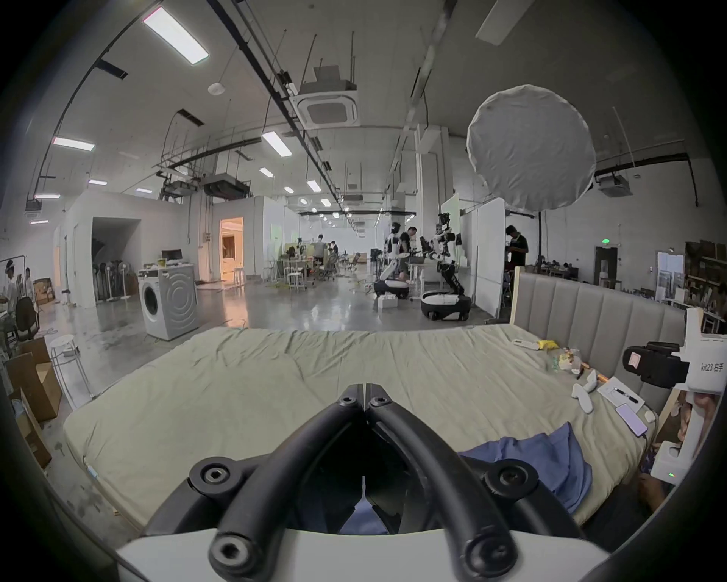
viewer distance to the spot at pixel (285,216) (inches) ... 284.2
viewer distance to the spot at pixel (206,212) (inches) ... 233.9
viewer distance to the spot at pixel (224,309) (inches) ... 133.6
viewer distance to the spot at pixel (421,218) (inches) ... 226.4
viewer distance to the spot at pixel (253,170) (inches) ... 249.4
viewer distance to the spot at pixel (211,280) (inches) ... 247.8
